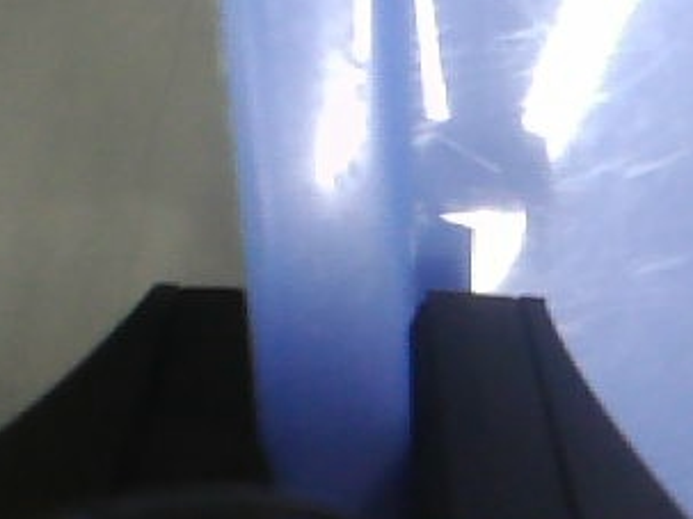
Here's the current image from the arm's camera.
1. How much distance lies between the point at [529, 46] and the point at [378, 206], point to point, in m?
Roughly 0.054 metres in a straight line.
2. Along the viewing direction, how far away is the point at [250, 357], in m?
Estimated at 0.101 metres.
3. Between the point at [19, 344] and the point at [206, 442], what's the distance, in m?
Just about 1.034 metres.
4. Find the depth of the point at [385, 456]. (in m)
About 0.104 metres from the camera.
5. distance from camera to the point at [529, 46], in m?
Maybe 0.148 metres.
6. What distance separates the point at [19, 344] from the camera, in m?
The depth is 1.079 metres.
7. the depth at the point at [575, 154], in m?
0.156 metres or so.
